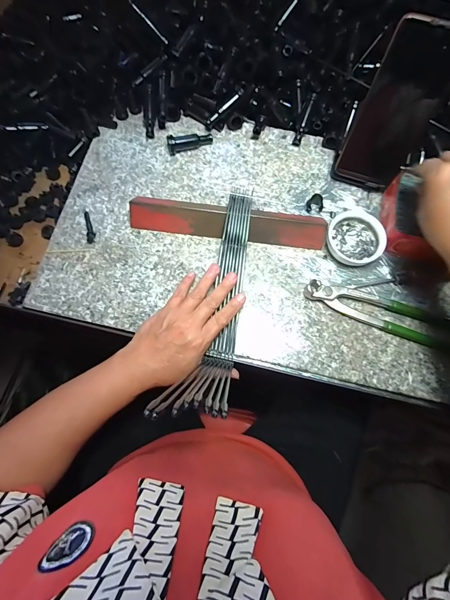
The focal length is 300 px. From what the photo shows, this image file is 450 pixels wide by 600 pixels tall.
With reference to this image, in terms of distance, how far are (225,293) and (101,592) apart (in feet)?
0.890

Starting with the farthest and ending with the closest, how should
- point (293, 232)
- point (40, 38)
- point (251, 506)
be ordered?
point (40, 38)
point (293, 232)
point (251, 506)

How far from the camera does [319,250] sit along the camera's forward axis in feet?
1.354

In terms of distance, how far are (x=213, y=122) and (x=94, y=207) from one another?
21.6 centimetres

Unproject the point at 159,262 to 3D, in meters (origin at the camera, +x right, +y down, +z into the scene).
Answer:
(-0.087, -0.050, 0.405)

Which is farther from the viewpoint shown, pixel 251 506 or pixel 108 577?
pixel 251 506

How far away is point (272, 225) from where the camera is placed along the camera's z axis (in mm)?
403

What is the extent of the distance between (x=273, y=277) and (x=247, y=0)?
426mm

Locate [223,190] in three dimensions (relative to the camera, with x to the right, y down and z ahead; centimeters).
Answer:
(-0.2, -15.8, 43.9)

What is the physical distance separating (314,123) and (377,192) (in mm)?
140

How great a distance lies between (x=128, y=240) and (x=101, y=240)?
0.037m

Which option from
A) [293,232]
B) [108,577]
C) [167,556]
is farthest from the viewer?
[293,232]

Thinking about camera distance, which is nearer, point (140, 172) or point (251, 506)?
point (251, 506)

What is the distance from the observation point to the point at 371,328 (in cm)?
38.6

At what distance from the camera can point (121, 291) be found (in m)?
0.392

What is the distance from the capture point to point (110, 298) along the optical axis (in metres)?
0.390

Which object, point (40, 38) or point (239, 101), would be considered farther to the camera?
point (40, 38)

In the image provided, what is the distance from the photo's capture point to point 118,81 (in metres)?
0.449

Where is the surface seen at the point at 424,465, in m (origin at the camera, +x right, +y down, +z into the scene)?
(0.507, 0.422, 0.773)

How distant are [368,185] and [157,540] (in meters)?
0.467

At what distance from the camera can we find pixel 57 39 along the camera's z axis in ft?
1.670

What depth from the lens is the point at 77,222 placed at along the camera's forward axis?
0.419 meters

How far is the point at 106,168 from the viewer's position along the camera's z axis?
0.447 metres
